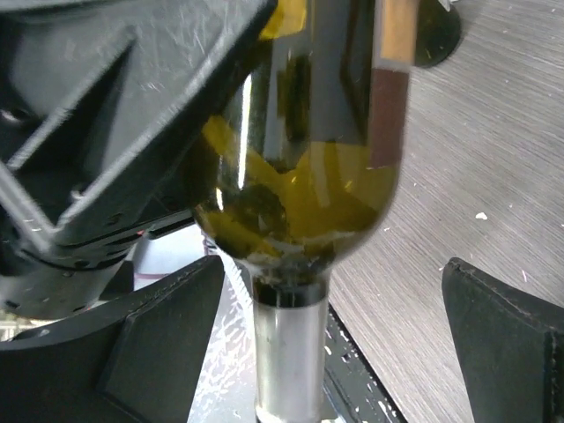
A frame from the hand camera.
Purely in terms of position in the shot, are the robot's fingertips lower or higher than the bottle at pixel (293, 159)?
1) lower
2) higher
1) lower
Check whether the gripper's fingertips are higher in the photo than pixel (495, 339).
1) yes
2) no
1) yes
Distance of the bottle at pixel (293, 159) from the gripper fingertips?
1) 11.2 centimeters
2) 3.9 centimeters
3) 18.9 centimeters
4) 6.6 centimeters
4) 6.6 centimeters
